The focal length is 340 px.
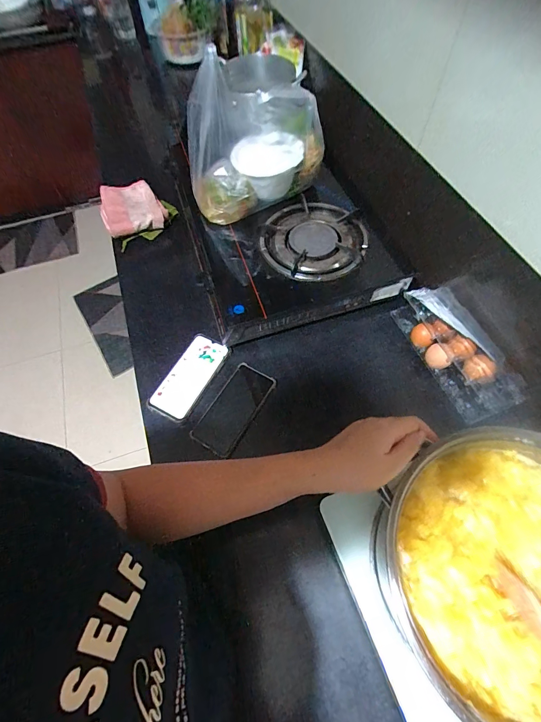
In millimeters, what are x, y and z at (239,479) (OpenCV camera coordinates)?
(-32, 122, 347)

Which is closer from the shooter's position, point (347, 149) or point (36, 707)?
point (36, 707)

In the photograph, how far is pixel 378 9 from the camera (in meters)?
0.909

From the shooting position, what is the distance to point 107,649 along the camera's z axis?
7.36 inches

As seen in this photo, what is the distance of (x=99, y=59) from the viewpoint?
5.192 feet

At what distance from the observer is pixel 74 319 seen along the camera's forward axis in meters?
1.676

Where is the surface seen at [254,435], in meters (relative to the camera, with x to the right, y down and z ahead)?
(-0.028, 0.127, 0.572)

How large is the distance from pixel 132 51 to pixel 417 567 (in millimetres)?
1978

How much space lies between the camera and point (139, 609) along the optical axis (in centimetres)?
20.9

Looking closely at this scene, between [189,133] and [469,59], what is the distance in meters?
0.761

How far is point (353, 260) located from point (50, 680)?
24.59 inches

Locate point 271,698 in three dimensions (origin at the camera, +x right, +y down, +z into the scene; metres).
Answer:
(0.001, 0.411, 0.409)

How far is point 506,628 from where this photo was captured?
29.9 centimetres

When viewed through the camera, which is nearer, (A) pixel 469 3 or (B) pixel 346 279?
(B) pixel 346 279

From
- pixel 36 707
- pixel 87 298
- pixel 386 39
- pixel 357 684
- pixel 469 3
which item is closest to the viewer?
pixel 36 707

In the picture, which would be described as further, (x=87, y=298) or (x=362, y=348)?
(x=87, y=298)

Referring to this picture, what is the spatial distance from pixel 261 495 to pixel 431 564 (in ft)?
0.589

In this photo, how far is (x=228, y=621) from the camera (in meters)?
0.448

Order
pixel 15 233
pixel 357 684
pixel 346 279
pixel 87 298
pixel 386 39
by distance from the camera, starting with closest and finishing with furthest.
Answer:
pixel 357 684
pixel 346 279
pixel 386 39
pixel 87 298
pixel 15 233

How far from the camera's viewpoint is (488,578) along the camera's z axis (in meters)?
0.324

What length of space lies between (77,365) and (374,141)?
151.0cm

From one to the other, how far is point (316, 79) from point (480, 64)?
411 mm

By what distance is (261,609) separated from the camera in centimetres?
45.3
